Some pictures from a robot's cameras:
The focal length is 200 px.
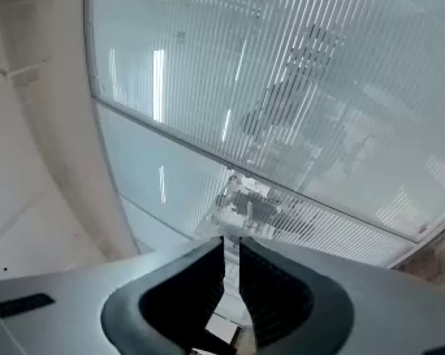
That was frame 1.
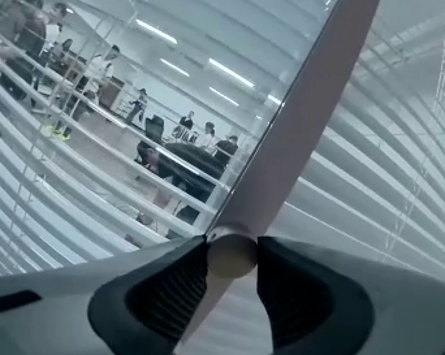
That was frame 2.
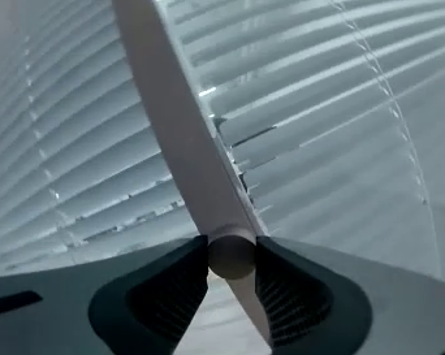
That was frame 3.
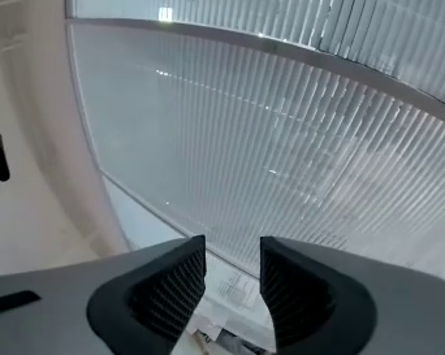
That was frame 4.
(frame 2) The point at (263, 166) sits 4.3 in from the camera.
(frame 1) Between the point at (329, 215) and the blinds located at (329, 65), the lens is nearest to the blinds located at (329, 65).
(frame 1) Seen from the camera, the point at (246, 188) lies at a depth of 41.2 in.
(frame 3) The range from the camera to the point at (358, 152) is 4.9 in.
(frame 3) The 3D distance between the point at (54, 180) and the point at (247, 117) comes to 6.6 in.
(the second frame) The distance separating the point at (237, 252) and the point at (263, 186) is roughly 1.5 in.
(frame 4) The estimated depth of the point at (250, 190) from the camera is 27.4 in.
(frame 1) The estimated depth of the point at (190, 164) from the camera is 44.7 in.
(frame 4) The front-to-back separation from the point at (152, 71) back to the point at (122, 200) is 40.7 in.
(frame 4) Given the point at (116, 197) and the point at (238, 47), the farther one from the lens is the point at (116, 197).
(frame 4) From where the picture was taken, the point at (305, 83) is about 15.4 in away.
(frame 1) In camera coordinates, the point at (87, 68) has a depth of 41.3 in.
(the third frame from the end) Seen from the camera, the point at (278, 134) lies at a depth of 4.2 in.
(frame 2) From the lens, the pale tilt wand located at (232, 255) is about 4.0 in away.
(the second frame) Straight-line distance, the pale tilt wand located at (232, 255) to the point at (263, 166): 2.0 in.
